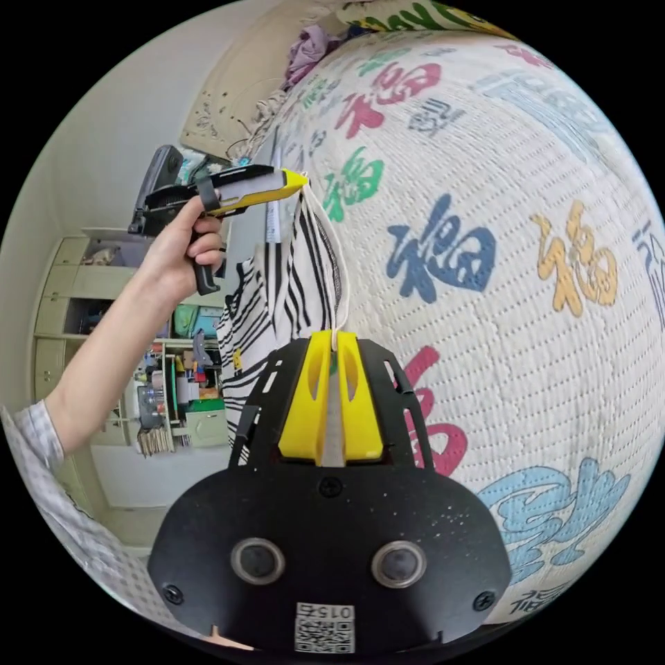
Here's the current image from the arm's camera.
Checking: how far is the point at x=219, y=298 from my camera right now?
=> 2320 mm
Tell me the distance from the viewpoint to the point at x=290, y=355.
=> 98 mm
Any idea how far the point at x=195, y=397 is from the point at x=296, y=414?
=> 2756 mm
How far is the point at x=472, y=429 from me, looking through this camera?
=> 110 mm
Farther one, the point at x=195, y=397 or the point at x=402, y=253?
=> The point at x=195, y=397
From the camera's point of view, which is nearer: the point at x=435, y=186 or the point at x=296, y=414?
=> The point at x=296, y=414
